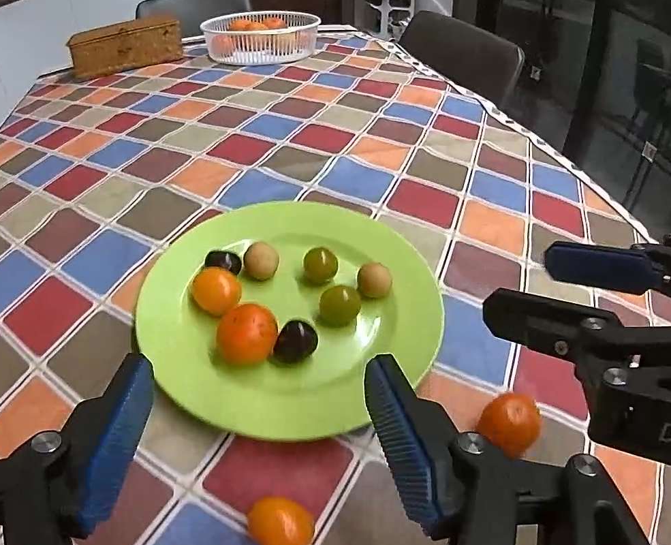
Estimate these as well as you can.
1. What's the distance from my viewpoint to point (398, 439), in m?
Somewhere near 0.097 metres.
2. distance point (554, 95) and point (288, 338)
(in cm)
Roughly 169.9 centimetres in a straight line.
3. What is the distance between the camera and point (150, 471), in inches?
The camera is 8.3 inches from point (150, 471).
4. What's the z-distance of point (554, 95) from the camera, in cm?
I'd estimate 145.1 centimetres.
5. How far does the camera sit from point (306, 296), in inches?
It's roughly 12.4 inches from the lens.
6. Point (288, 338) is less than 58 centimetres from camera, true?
yes
